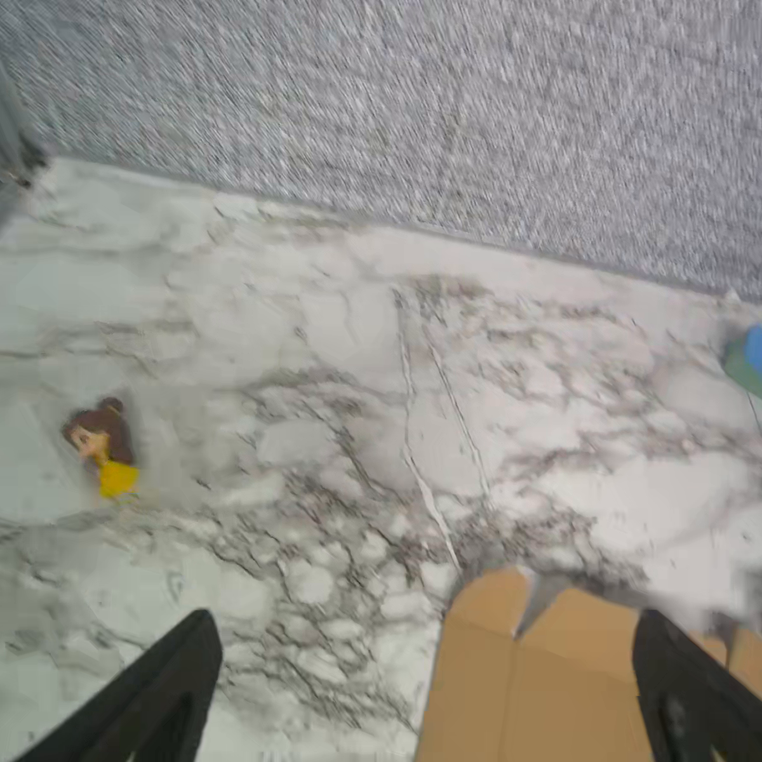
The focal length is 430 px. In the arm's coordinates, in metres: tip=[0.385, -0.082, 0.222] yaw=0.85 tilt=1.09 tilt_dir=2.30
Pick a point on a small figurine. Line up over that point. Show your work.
Small figurine: pixel (96, 430)
Going straight down, the gripper lands at: (343, 684)
Error right in the image ≈ -0.168 m
Error up in the image ≈ 0.125 m
Image right, in the arm's axes = (cos(yaw), sin(yaw)) = (cos(0.85), sin(0.85)) = (0.660, 0.751)
Image up, in the arm's axes = (-sin(yaw), cos(yaw)) = (-0.751, 0.660)
Move = error right × image right + error up × image up = -0.168 × (0.660, 0.751) + 0.125 × (-0.751, 0.660) = (-0.205, -0.044) m
Target = tip + move = (0.385, -0.082) + (-0.205, -0.044) = (0.180, -0.126) m
Length of the move = √((-0.205)² + (-0.044)²) = 0.210 m
Already lined up (within 0.02 m)? 0.210 ≥ 0.02, so no
